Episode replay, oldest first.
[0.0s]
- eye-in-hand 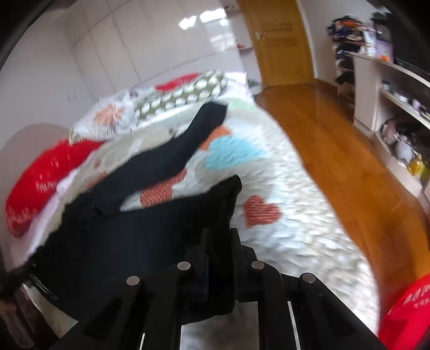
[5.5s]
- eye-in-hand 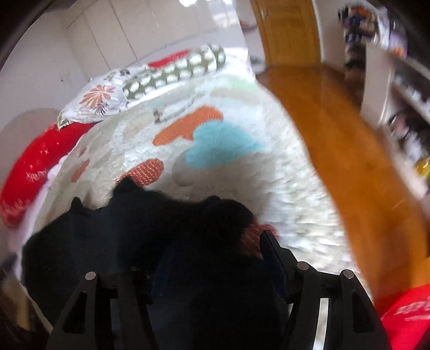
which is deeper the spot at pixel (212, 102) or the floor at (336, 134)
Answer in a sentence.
Out of the spot at pixel (212, 102) and the floor at (336, 134), the one further from the camera is the floor at (336, 134).
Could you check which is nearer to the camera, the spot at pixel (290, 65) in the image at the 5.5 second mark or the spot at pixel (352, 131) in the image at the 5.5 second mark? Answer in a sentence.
Looking at the spot at pixel (290, 65) in the image at the 5.5 second mark and the spot at pixel (352, 131) in the image at the 5.5 second mark, what sits nearer the lens is the spot at pixel (352, 131) in the image at the 5.5 second mark.
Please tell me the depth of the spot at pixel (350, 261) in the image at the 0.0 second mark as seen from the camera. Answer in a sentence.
The spot at pixel (350, 261) in the image at the 0.0 second mark appears at a camera distance of 12.5 cm.
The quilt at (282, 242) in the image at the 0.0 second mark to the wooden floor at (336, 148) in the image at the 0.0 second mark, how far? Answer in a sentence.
The straight-line distance between the quilt at (282, 242) in the image at the 0.0 second mark and the wooden floor at (336, 148) in the image at the 0.0 second mark is 116.3 cm.
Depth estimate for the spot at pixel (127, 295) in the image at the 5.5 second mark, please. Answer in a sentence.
The image puts the spot at pixel (127, 295) in the image at the 5.5 second mark at a depth of 5.3 cm.
